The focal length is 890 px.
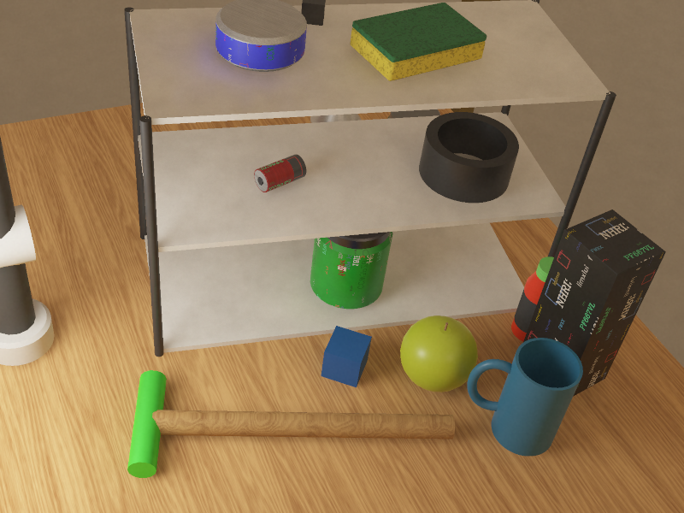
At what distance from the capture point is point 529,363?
0.907 meters

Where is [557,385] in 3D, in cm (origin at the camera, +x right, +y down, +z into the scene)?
(22.1, 13.2, 90.9)

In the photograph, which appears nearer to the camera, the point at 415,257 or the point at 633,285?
the point at 633,285

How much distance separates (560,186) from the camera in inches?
110.96

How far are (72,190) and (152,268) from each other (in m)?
0.333

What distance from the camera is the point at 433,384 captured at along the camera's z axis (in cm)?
92.3

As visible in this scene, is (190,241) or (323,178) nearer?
(190,241)

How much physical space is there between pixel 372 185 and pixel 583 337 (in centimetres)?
27.2

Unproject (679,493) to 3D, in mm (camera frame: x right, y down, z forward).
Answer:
(340, 239, 897)

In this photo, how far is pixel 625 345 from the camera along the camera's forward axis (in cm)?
103.9

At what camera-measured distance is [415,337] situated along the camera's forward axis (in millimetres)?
927

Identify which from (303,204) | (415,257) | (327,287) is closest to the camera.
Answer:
(303,204)

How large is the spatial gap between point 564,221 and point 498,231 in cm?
20.5

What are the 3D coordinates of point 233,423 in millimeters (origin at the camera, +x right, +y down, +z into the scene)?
(-107, 165, 875)

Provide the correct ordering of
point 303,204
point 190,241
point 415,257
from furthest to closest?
point 415,257, point 303,204, point 190,241

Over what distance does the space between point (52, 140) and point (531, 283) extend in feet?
2.205

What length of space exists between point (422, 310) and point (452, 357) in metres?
0.135

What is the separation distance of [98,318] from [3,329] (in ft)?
0.359

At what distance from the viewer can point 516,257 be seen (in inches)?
44.60

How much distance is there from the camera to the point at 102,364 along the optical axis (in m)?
0.941

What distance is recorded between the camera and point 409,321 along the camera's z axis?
102.6cm

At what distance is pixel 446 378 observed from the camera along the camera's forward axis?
91.6 cm
